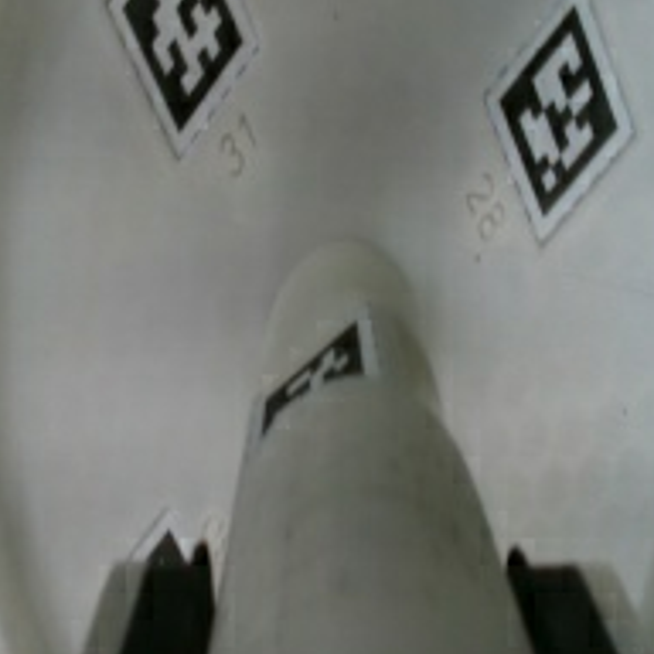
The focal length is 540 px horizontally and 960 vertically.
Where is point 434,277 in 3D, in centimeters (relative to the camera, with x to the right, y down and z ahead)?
(2.6, -0.7, 13.1)

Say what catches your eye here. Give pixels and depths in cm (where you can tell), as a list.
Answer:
- leg [362,485]
- disc [73,315]: 13.4 cm

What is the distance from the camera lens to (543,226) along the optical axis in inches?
5.06

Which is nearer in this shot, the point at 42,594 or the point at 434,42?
the point at 434,42

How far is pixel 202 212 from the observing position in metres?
0.129

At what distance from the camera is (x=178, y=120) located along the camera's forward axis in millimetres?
126

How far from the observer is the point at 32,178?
0.128m

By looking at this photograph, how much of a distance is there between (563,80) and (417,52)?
0.110ft

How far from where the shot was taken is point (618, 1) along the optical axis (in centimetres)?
12.0

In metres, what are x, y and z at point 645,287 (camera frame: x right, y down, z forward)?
(0.076, -0.005, 0.130)

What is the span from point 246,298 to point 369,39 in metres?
0.045

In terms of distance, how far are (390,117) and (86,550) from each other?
10.2 cm

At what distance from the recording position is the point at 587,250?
129 mm

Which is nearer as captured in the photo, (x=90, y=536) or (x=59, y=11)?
(x=59, y=11)

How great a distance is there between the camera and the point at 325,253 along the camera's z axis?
12.9 cm

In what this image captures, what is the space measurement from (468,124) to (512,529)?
0.061 m

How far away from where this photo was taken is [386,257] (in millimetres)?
131
